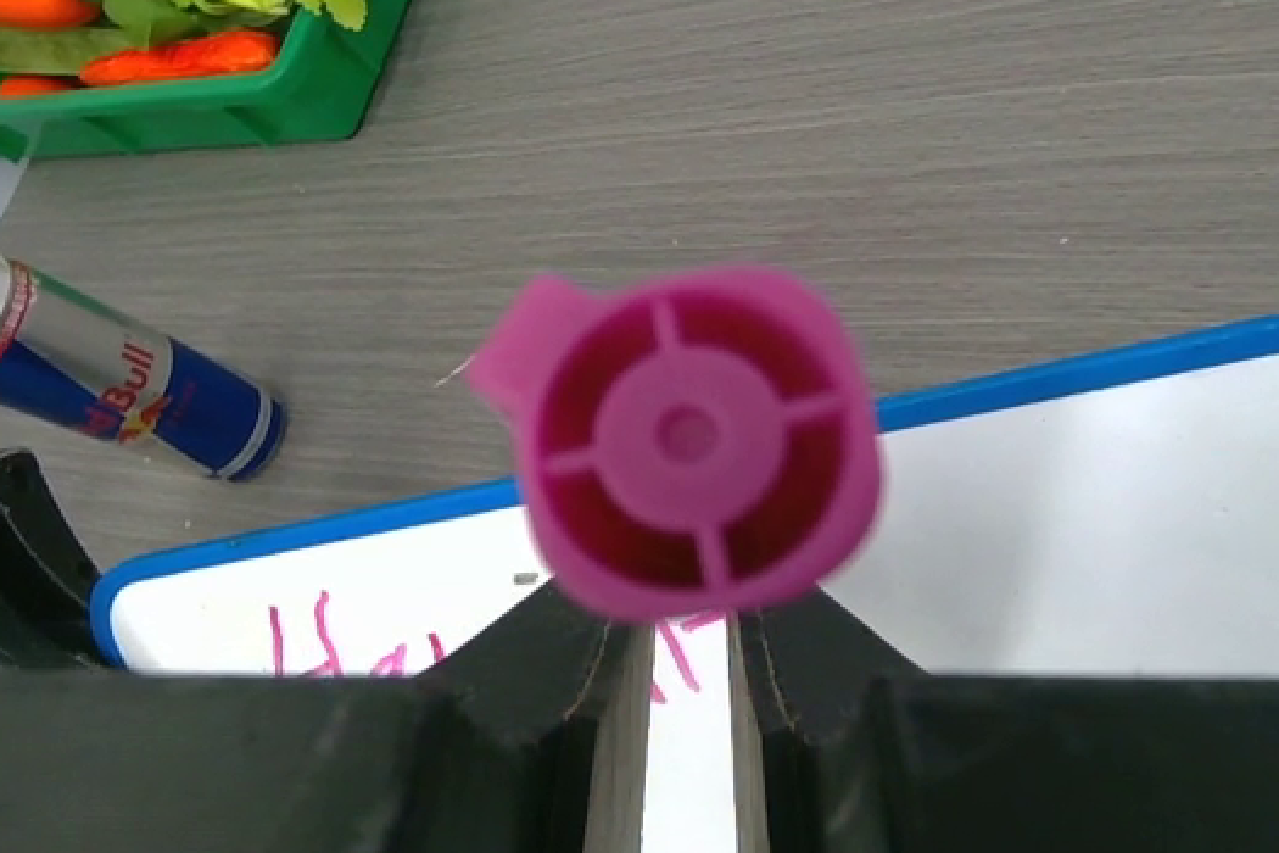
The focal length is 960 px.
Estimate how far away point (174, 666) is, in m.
0.240
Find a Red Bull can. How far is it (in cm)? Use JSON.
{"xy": [18, 339], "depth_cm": 34.1}
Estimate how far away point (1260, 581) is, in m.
0.163
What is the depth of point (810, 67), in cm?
40.2
